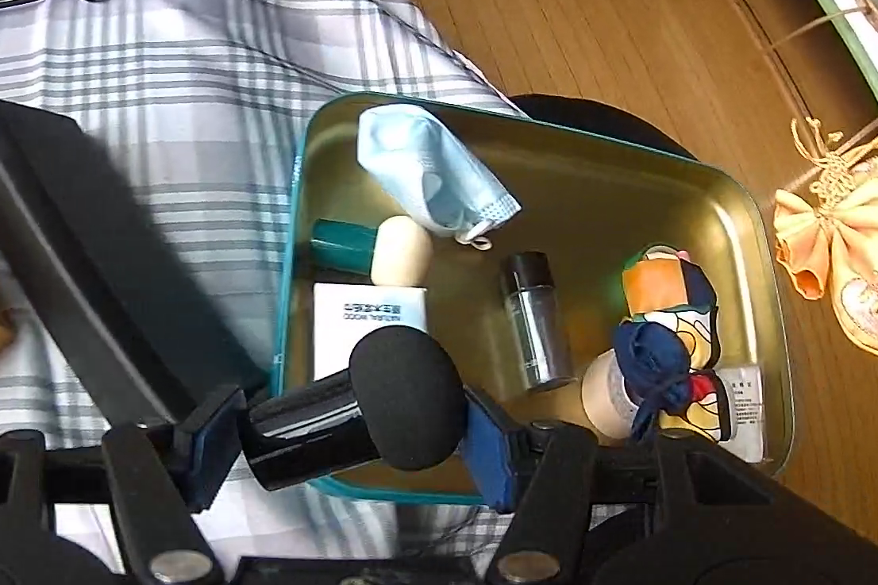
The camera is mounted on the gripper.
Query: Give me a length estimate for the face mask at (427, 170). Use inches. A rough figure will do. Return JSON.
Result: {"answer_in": 3}
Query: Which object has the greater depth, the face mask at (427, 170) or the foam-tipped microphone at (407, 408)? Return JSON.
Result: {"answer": "face mask"}
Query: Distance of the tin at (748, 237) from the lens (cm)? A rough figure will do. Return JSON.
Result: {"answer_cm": 34}
